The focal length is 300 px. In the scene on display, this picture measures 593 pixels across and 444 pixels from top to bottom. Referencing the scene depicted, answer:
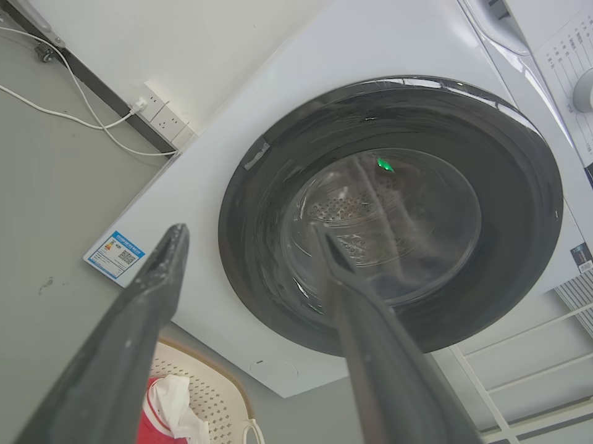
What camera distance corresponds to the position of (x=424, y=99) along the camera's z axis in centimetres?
37.5

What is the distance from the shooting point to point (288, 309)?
56.3 centimetres

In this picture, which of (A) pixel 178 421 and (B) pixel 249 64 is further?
(B) pixel 249 64

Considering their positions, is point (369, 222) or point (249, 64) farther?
point (249, 64)

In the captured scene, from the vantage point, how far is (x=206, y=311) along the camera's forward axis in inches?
24.78

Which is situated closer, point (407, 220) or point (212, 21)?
point (407, 220)

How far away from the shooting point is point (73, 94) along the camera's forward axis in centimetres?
86.1

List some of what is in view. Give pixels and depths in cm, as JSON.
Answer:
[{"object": "green glint", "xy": [385, 164], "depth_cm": 46.0}]

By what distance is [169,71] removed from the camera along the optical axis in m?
0.942

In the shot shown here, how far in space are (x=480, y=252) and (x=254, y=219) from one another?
1.165ft

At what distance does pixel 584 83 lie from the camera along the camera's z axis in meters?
0.417

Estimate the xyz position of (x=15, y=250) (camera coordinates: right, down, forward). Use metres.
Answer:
(-0.526, 0.055, 0.494)

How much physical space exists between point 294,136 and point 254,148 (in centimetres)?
5.5

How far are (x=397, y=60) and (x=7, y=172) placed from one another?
2.522 feet

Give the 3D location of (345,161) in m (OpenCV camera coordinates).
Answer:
(0.069, -0.087, 0.443)

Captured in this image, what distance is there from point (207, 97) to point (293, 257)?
28.48 inches

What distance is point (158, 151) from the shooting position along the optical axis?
105.7 centimetres

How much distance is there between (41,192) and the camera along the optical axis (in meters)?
0.599
